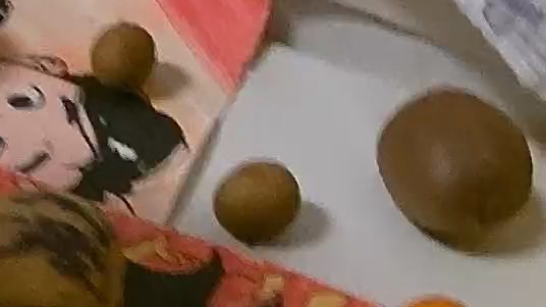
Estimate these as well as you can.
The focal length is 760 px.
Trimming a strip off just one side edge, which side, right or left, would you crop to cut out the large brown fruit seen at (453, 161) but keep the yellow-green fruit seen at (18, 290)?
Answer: right
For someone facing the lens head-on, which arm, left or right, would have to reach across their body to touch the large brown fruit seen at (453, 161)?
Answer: right
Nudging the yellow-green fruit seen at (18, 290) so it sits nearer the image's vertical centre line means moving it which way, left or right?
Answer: right
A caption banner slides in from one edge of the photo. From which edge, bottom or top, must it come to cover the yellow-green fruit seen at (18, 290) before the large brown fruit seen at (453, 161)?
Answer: bottom
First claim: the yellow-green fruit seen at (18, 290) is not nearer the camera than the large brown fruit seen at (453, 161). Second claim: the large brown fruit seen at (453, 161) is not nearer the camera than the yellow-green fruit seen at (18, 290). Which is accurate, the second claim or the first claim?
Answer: the second claim
